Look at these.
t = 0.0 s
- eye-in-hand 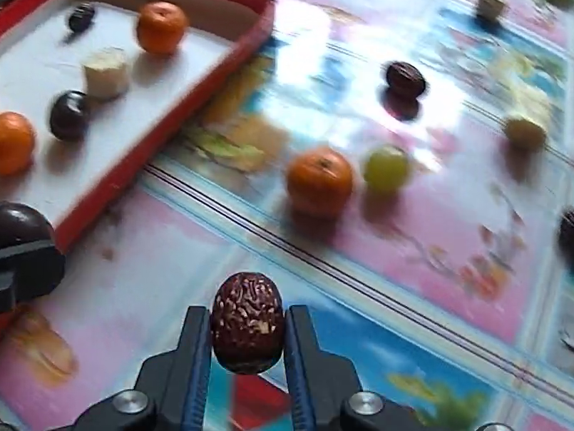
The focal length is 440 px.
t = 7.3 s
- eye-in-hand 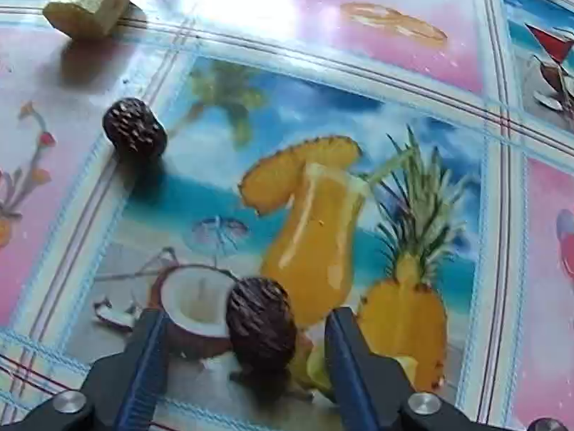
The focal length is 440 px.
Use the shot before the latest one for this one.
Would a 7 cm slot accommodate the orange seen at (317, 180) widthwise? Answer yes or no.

Yes

